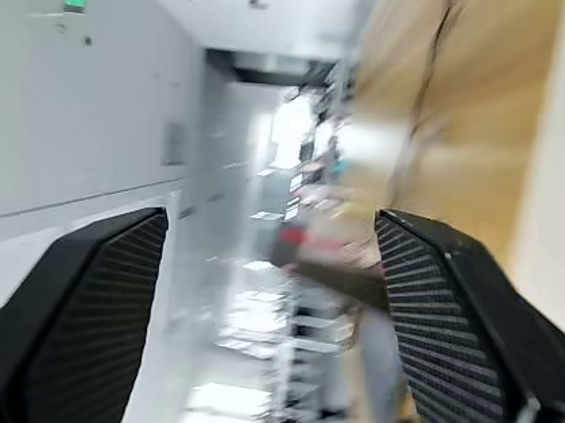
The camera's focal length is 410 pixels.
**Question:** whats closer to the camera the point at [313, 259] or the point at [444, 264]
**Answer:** The point at [444, 264].

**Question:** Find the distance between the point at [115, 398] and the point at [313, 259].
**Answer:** 0.507 m.

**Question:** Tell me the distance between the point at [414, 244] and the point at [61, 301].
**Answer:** 0.063 m.

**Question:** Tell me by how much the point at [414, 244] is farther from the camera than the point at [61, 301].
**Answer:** 0.022 m.

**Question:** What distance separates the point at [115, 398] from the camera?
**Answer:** 0.073 m.

